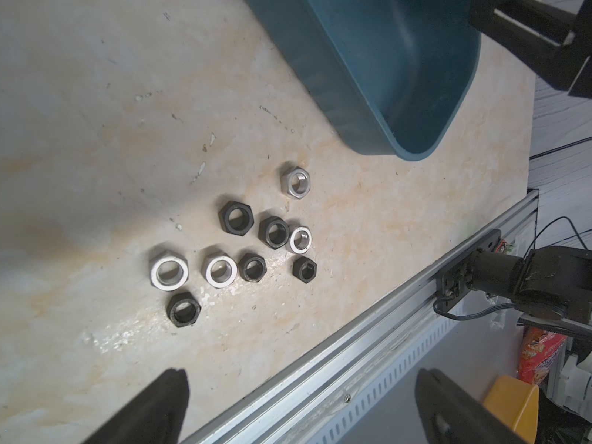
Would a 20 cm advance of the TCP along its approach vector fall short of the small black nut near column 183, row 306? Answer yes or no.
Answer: No.
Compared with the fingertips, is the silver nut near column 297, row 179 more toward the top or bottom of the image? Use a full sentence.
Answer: The silver nut near column 297, row 179 is closer to the top edge than the fingertips.
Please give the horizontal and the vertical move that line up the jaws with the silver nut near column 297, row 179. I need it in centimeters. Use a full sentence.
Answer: Move 0.3 cm to the right and 2.9 cm up to align with the silver nut near column 297, row 179.
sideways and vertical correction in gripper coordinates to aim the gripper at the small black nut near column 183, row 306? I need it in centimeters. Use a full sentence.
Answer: It's 8.4 cm to the left and 4.2 cm down in the gripper's frame.
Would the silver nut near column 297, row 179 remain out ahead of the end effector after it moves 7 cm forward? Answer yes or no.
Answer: Yes.
